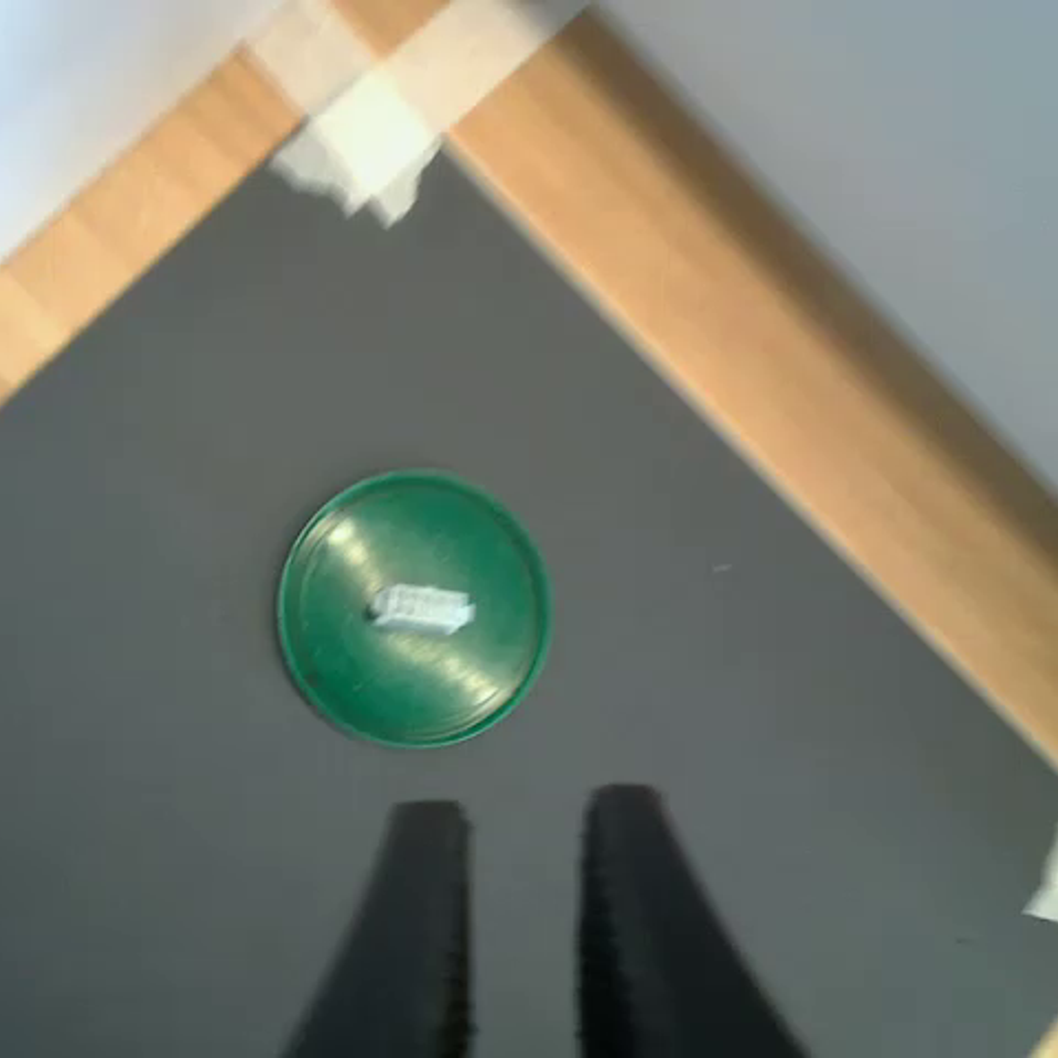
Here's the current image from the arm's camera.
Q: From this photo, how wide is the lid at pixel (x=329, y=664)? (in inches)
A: 3.3
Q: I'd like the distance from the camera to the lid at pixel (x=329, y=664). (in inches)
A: 15.9
